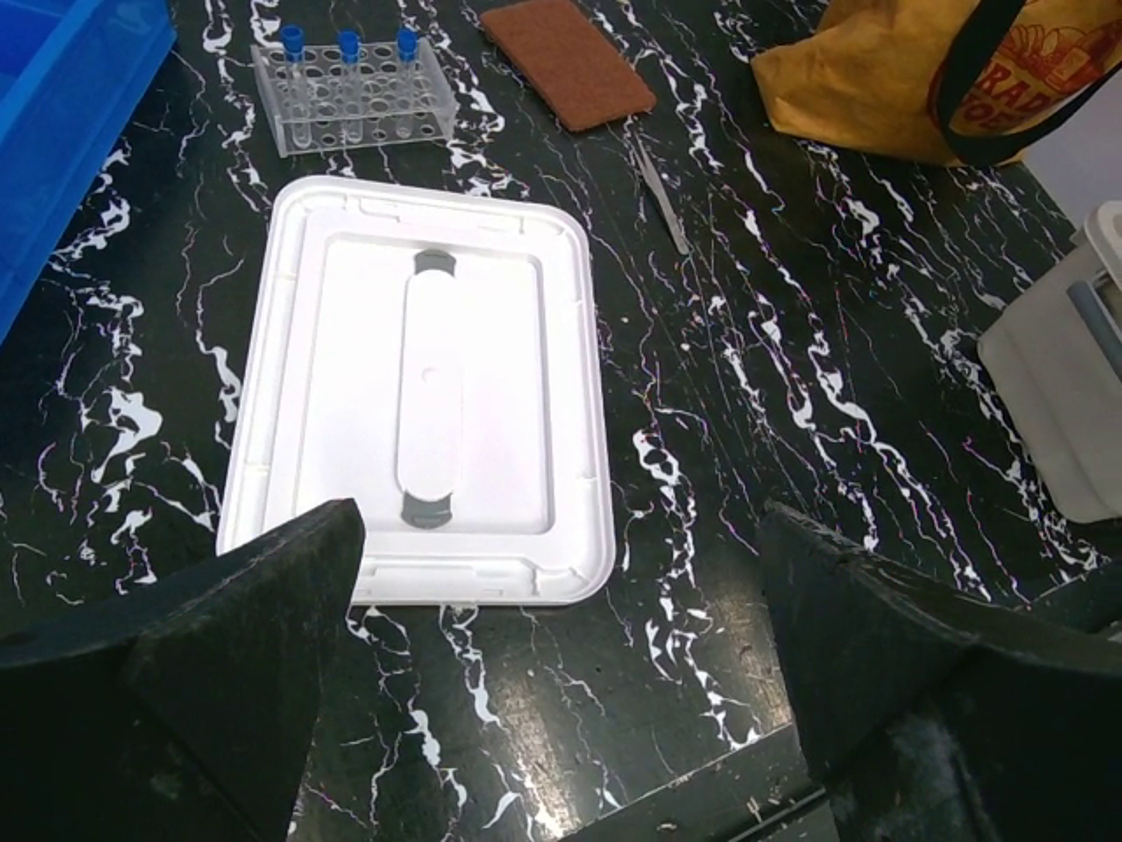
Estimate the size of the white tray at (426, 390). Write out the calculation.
Physical size ≈ 22.0 cm
Edges: (245, 376), (603, 425)
Size in the image = √((603 - 245)² + (425 - 376)²) = 361 px
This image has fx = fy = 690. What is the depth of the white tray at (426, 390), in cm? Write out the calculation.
Depth = focal length × physical size / size in the image = 690 × 22.0 / 361 = 42.0 cm
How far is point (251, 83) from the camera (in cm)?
52.1
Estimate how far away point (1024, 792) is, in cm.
6.5
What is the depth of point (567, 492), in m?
0.42
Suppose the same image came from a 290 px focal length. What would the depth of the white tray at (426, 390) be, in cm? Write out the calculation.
Depth = focal length × physical size / size in the image = 290 × 22.0 / 361 = 17.7 cm
